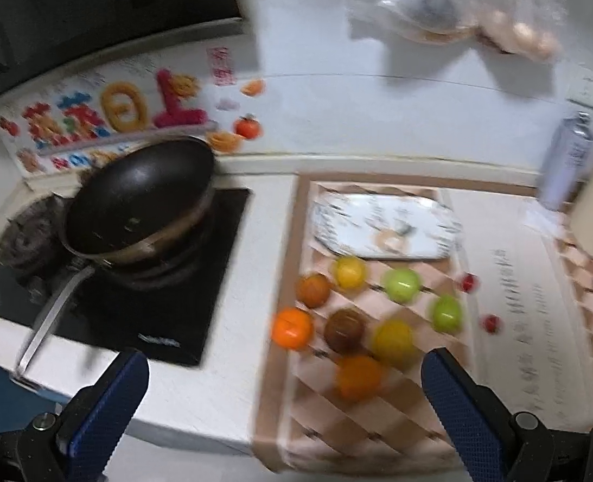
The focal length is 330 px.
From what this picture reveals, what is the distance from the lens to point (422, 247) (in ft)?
1.88

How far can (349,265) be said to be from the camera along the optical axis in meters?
0.51

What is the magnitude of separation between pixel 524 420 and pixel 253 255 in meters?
0.55

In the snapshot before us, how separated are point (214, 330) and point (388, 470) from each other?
378 millimetres

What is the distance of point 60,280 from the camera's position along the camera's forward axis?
1.909 feet

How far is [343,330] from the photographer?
43.6cm

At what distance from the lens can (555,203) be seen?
0.61 m

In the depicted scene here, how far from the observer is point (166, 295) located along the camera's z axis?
0.55 meters

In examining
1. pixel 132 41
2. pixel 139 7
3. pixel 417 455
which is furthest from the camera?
pixel 132 41

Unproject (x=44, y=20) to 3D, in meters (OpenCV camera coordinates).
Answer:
(-0.451, -0.410, 0.372)

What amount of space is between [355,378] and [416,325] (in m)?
0.15

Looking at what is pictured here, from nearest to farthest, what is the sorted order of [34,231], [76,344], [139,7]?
1. [139,7]
2. [76,344]
3. [34,231]

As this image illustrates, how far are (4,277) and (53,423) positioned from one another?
0.86m

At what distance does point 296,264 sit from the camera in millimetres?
579

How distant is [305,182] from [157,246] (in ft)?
1.22

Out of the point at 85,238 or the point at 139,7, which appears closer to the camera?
the point at 139,7

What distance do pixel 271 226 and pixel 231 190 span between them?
14.9cm

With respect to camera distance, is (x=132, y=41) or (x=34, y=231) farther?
(x=34, y=231)

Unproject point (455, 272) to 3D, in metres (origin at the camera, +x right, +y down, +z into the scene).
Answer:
(0.282, 0.054, 0.541)

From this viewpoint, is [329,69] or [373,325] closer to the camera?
[373,325]

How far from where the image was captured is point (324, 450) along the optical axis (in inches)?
14.74

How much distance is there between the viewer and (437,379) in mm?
100

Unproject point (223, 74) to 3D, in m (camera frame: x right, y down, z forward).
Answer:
(-0.142, -0.333, 0.593)
